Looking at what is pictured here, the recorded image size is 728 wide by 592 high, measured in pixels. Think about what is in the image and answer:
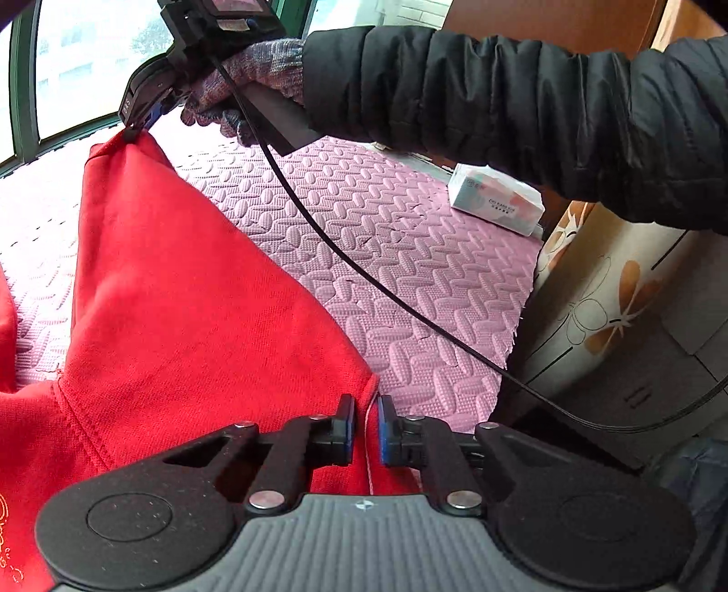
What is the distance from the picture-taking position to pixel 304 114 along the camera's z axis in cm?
21.2

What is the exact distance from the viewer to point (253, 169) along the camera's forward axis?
14.99 inches

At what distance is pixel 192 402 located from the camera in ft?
0.489

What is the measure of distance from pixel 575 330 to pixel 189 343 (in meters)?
0.423

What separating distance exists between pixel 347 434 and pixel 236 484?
41 millimetres

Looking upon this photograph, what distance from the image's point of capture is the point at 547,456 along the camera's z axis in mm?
75

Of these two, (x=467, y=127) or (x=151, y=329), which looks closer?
(x=151, y=329)

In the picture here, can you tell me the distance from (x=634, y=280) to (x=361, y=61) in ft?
1.154

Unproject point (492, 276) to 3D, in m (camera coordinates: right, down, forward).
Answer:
(0.134, -0.048, 0.341)

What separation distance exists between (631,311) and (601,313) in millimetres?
41

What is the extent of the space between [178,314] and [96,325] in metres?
0.053

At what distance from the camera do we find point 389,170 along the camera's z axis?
466 mm

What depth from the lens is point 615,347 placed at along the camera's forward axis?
0.339 metres

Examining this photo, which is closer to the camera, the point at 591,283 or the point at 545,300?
the point at 591,283

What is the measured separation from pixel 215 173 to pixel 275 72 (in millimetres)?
220

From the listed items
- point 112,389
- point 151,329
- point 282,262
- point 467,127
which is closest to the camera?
point 112,389

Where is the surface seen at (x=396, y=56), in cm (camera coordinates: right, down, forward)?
(1.9, -16.8, 16.7)

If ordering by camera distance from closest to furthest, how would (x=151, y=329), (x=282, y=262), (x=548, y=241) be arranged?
1. (x=151, y=329)
2. (x=282, y=262)
3. (x=548, y=241)

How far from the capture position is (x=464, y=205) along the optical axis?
0.410 m

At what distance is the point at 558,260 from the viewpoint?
0.366 metres

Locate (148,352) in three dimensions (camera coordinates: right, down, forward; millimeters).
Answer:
(-116, 16, 153)

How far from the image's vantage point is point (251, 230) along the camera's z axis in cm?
29.7

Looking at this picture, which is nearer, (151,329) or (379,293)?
(151,329)
